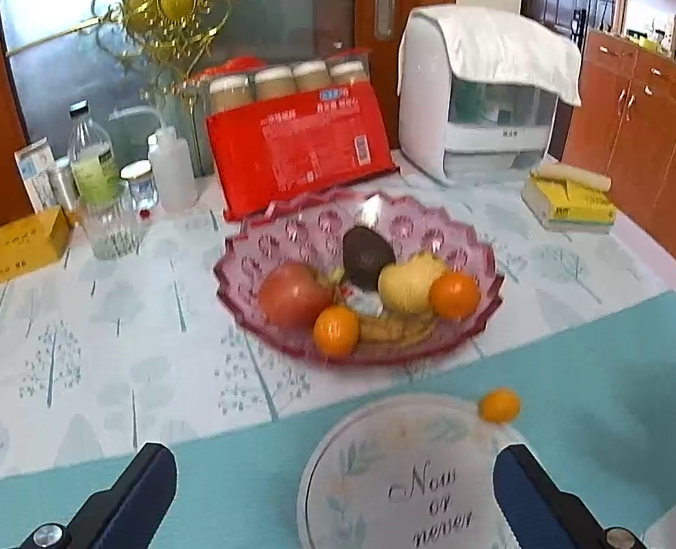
What distance separates the table at pixel (73, 350) from the camera? I need it in m. Roughly is fine. Answer in JSON. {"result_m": 0.40}
Report the depth value at the surface at (39, 353). I need it in m. Roughly is fine. Answer in JSON. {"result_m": 0.39}
What's the front-to-back distance from the surface at (521, 370) to the surface at (333, 90), relative to the camera? I need it in m. Roughly is fine. Answer in JSON. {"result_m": 0.20}
